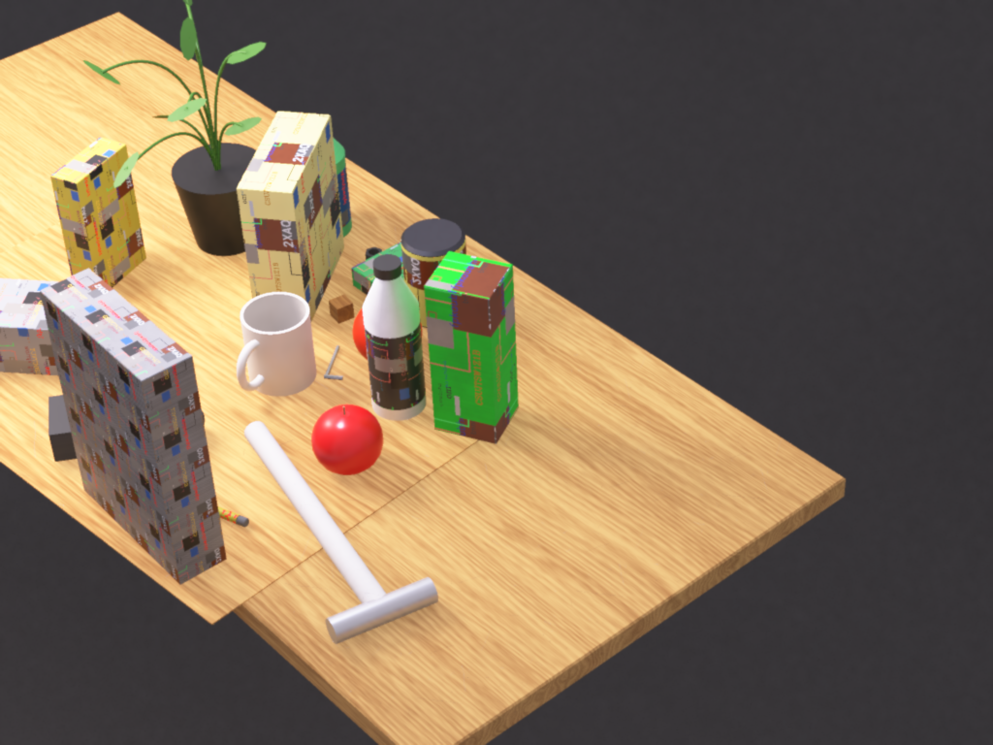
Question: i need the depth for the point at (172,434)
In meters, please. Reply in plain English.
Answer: About 1.92 m from the camera.

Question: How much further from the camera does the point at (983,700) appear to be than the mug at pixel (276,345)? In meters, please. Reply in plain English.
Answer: Close to 0.84 m.

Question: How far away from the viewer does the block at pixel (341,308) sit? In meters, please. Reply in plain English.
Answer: I'd estimate 2.35 m.

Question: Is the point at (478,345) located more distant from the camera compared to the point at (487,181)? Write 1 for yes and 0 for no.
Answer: 0

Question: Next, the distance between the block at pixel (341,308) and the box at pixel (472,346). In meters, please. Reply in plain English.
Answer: Roughly 0.29 m in a straight line.

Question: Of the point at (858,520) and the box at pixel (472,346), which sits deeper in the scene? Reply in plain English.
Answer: Looks like the point at (858,520).

